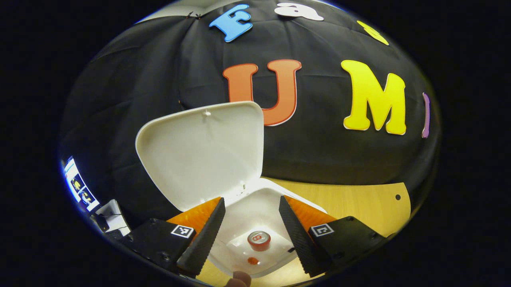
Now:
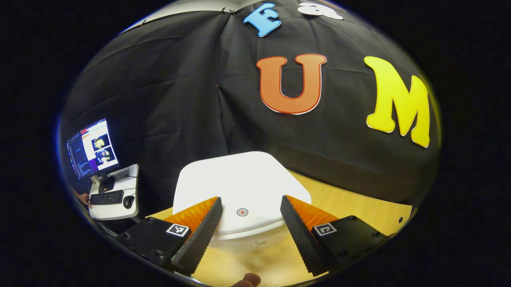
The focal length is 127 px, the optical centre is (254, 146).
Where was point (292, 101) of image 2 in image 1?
[266, 112]
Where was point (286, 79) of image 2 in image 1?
[257, 88]
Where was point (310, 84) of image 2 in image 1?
[285, 93]
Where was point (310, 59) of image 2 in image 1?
[284, 65]
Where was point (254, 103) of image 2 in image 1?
hidden
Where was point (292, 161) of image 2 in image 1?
[273, 170]
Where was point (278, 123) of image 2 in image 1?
hidden
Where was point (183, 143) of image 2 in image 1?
hidden
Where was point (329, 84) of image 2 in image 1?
[304, 91]
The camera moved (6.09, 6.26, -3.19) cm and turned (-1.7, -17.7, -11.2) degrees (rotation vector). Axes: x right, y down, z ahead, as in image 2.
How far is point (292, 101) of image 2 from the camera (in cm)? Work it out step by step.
Same point in image 1: (266, 112)
Lens distortion: too large to triangulate
Estimated depth ≈ 42.8 cm
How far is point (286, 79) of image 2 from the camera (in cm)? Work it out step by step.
Same point in image 1: (257, 88)
Lens distortion: too large to triangulate
Estimated depth ≈ 41.4 cm
